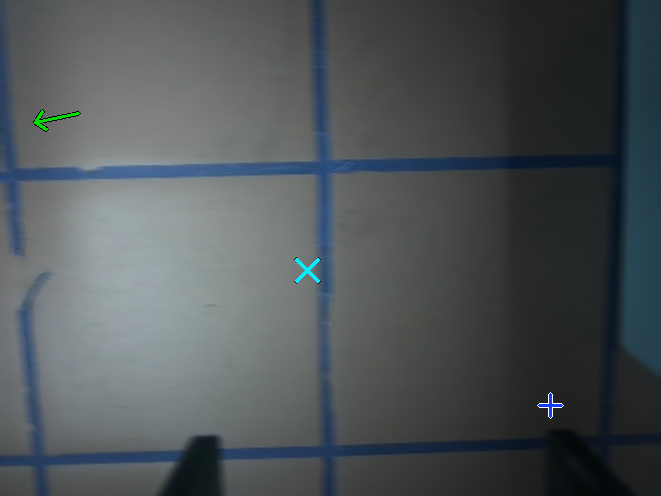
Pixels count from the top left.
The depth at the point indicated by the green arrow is 421 mm.
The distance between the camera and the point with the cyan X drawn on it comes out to 438 mm.
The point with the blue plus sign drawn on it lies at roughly 454 mm from the camera.
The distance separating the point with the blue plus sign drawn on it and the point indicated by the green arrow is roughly 483 mm.
